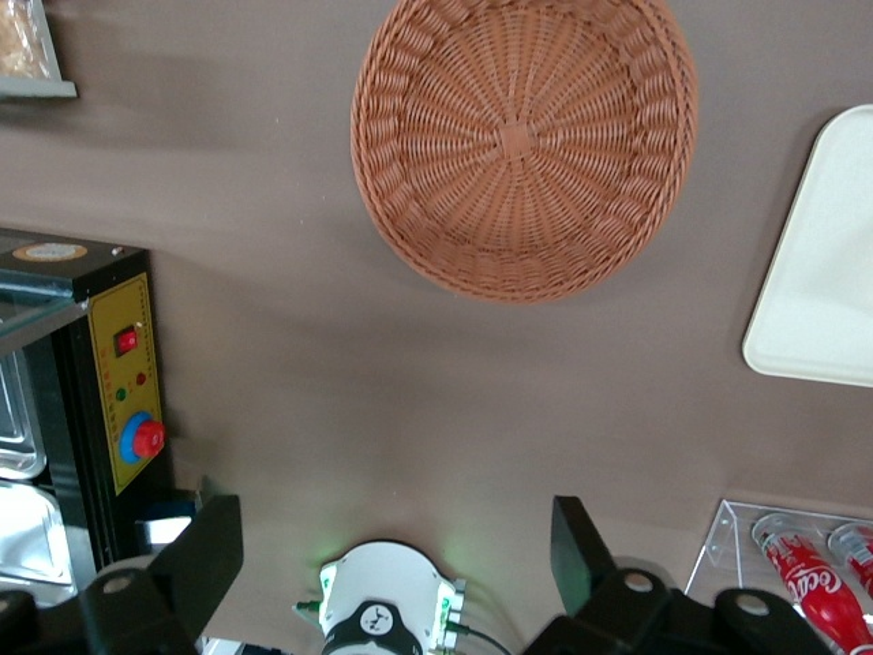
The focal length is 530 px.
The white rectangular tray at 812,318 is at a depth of 54.2 cm.
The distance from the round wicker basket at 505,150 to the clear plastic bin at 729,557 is 57.9 cm.
